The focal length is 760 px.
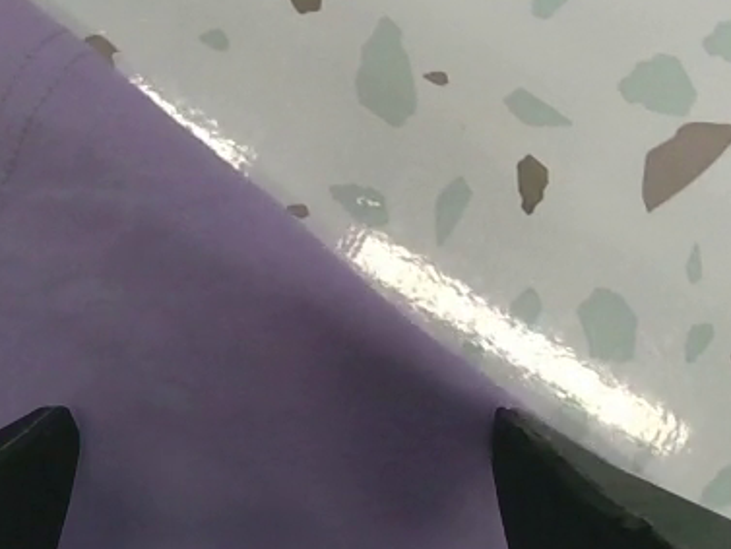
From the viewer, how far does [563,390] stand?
0.172m

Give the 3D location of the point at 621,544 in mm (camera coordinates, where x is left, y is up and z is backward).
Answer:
(-30, -31, -88)

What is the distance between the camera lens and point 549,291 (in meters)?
0.171

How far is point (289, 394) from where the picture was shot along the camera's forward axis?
161 millimetres

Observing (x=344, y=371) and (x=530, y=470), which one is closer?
(x=530, y=470)

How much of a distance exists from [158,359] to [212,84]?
59 millimetres

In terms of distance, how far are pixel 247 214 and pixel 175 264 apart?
18 mm

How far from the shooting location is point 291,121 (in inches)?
6.37

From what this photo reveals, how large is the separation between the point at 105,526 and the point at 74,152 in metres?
0.079

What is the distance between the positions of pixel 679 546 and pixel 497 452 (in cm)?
6.3

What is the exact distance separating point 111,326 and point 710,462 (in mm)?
139

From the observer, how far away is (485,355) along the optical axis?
169mm

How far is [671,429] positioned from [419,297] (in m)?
0.067

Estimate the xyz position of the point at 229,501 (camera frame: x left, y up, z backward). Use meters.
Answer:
(0.029, -0.049, -0.159)

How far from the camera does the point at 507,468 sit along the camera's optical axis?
138 millimetres

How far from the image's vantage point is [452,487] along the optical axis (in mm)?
166

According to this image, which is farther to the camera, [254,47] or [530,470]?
[254,47]

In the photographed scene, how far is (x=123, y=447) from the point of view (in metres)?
0.156

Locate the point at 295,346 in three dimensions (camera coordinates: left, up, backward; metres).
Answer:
(0.015, -0.015, -0.160)

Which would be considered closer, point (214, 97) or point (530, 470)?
point (530, 470)

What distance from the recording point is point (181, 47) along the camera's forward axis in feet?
0.518
